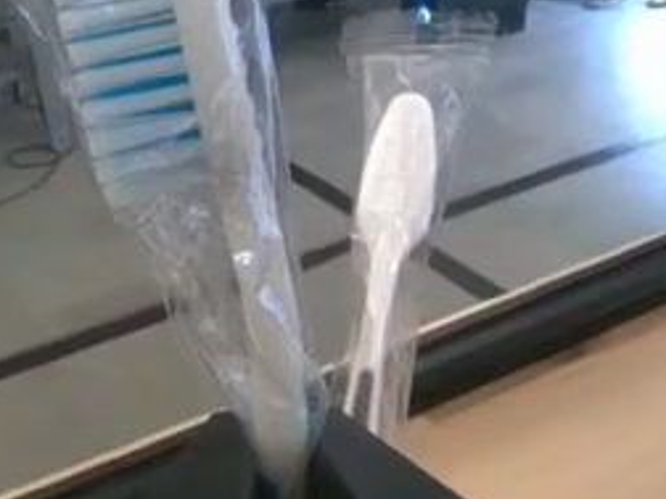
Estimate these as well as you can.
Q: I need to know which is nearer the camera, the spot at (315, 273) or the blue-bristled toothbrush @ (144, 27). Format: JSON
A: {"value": "blue-bristled toothbrush @ (144, 27)"}
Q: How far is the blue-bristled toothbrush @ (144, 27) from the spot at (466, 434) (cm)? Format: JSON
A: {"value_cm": 24.7}
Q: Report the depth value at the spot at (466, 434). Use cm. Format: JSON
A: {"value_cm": 31.4}
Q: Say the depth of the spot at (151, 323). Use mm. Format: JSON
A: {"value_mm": 2033}
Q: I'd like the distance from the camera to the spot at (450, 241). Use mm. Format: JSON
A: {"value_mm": 2295}
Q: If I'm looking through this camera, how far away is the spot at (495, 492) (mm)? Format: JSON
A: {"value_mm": 289}
